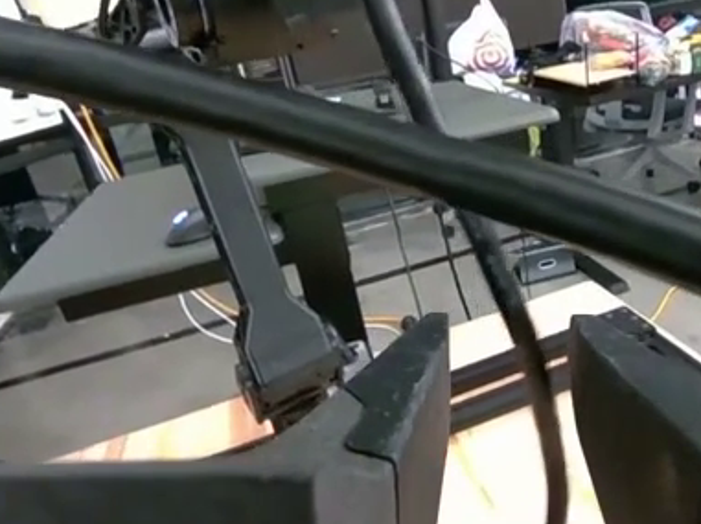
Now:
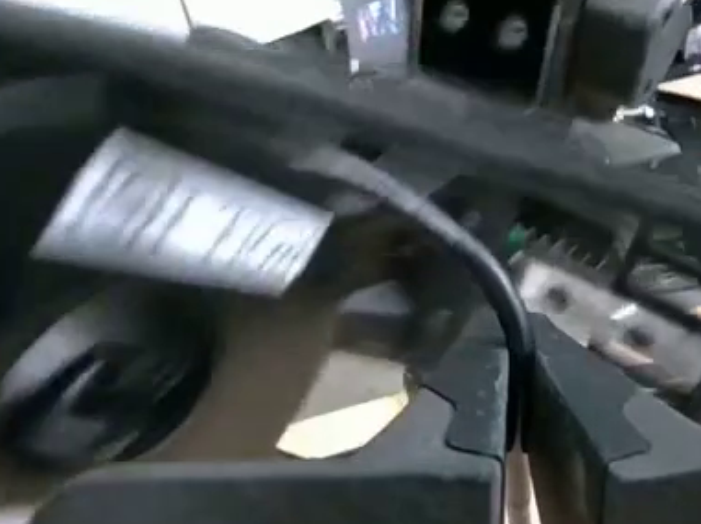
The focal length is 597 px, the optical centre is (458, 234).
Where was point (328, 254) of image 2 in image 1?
moved
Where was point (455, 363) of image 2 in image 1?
on the gripper
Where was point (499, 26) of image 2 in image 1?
out of view
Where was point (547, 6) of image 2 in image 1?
out of view
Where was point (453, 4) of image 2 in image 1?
out of view
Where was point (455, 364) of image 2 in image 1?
on the gripper
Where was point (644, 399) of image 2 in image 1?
on the gripper
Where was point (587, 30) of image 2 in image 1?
out of view
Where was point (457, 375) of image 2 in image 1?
on the gripper
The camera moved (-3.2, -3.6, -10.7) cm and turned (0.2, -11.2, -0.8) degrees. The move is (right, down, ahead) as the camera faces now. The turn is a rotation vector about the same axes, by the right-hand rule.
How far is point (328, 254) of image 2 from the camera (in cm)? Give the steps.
Match in image 1: it moved, so can't triangulate
Depth by eye ≈ 12.2 cm
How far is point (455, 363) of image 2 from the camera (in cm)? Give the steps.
Match in image 1: it moves with the camera, so can't triangulate
Depth by eye ≈ 8.3 cm
